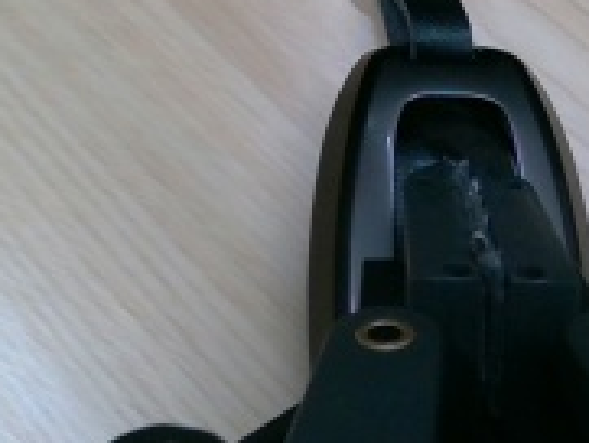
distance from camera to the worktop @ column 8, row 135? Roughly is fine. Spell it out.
thirteen centimetres
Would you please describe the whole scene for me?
A close-up, slightly blurry view shows a pale surface with a diagonal wood grain. On the right is a rounded, dark, glossy object with a black strap at its top, and dark parts that look like a gripper's fingers cover its lower portion. One of the dark parts in front has a brass-coloured ring around a hole.
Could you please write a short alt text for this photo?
Dark gripper fingers reach over a rounded, glossy black object with a strap on a pale wood-grain surface.
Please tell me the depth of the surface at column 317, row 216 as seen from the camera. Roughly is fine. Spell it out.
nine centimetres
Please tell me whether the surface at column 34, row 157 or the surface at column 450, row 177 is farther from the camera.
the surface at column 34, row 157
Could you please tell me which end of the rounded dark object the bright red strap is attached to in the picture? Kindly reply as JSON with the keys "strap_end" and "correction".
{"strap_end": "top", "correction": "The strap is black, not bright red."}
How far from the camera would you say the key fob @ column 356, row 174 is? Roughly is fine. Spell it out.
nine centimetres
